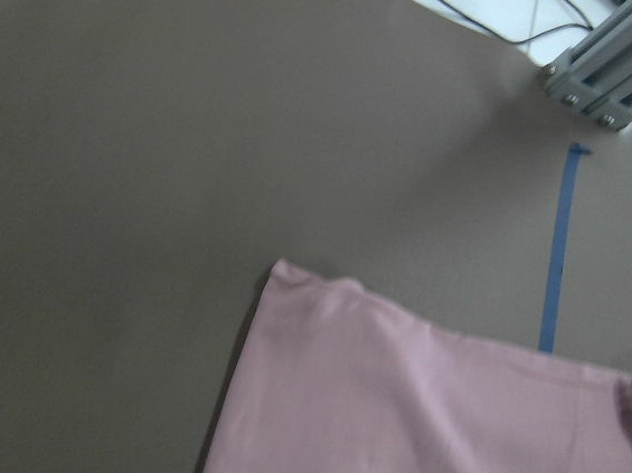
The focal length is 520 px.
1. What's the range from the camera to the point at (223,110), in cm? Digits only.
29.9
2. How far off is the point at (152,21) from whoever took this picture, in cm? Digits only.
30.5
3. Find the distance between the point at (602,339) and the camera. Use cm. Digits only.
32.8
4. How far away from the viewer does the point at (470,158) sit, in cm? Digits only.
34.5
5. What's the range from the camera to the point at (289,152), in cm? Digits only.
30.4
6. Let me know the depth of the point at (303,211). Use cm. Digits only.
29.3
7. Estimate the real-world distance between the point at (223,110) and the point at (470,158). Use cm. Digits only.
16.4
8. What depth would a depth sensor at the camera report for the point at (423,29), in cm? Digits only.
37.4
